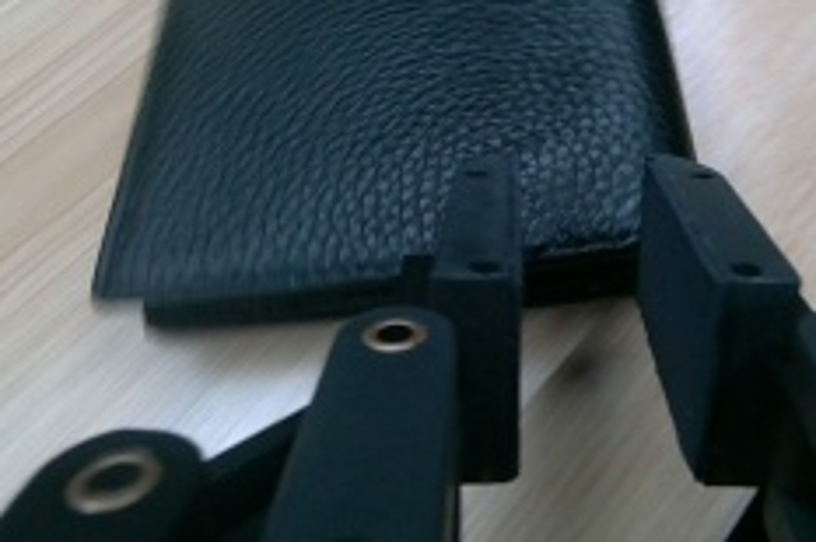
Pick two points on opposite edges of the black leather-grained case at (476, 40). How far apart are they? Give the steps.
True size ≈ 9.8 cm
Edge pixels: (162, 40), (663, 40)
Apparent size = 663 - 162 = 501 px
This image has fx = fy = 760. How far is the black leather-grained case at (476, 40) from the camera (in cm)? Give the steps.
Distance = focal length * true size / apparent size = 760 * 9.8 / 501 = 14.9 cm
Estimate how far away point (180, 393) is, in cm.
12.6
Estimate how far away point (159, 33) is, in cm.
15.3
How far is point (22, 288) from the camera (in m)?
0.140
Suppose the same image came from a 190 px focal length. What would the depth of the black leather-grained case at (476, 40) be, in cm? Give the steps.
Distance = focal length * true size / apparent size = 190 * 9.8 / 501 = 3.7 cm
